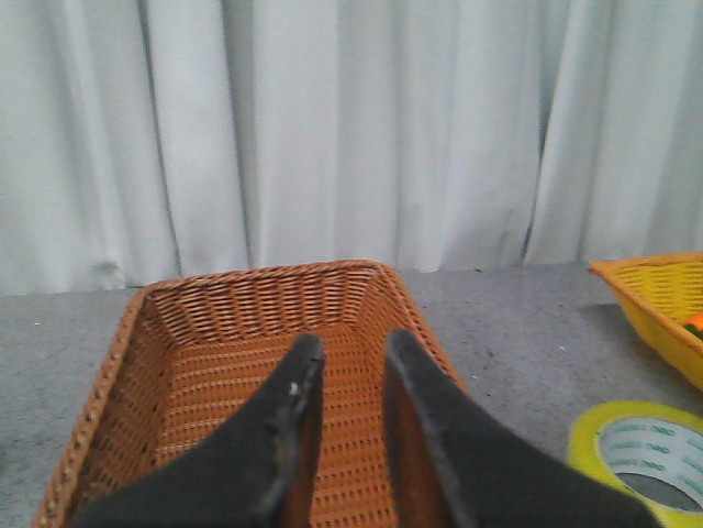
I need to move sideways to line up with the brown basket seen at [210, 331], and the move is 13 cm to the left.
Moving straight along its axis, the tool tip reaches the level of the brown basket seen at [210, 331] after 36 cm.
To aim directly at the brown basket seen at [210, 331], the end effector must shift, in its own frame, down.
